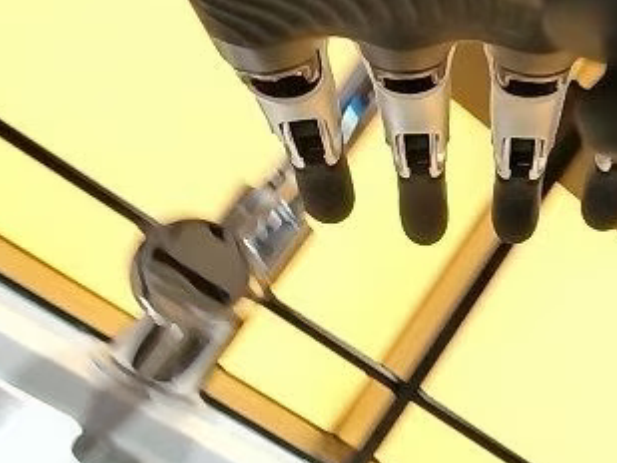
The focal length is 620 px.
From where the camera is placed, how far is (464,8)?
83mm

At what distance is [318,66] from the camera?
0.134 meters

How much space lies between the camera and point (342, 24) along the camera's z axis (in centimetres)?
9.3

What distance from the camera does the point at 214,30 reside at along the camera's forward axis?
108 mm

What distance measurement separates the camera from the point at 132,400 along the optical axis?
33.5 centimetres
